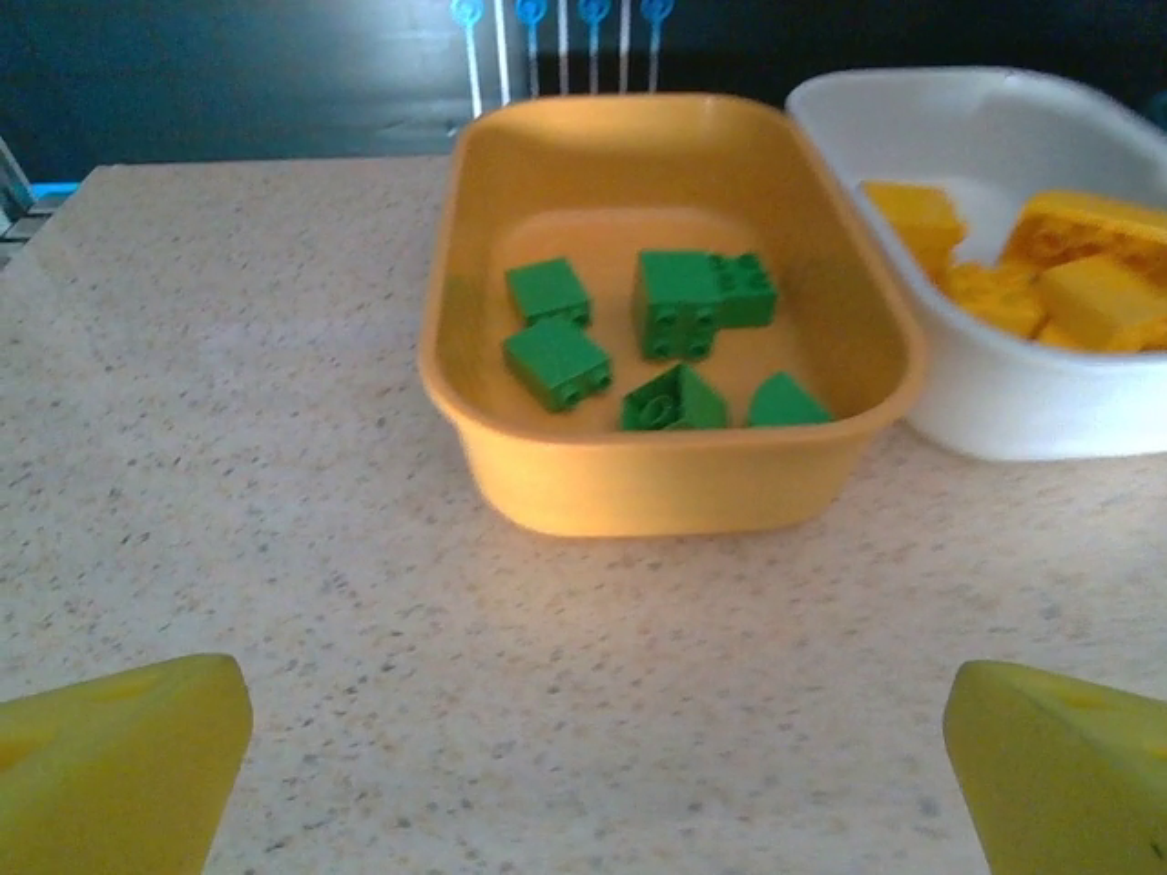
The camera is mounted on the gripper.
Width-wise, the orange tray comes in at 6.4 inches.
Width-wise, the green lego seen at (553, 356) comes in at 1.3 inches.
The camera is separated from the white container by 15.7 inches.
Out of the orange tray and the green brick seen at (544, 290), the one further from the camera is the orange tray.
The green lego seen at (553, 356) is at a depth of 11.7 inches.
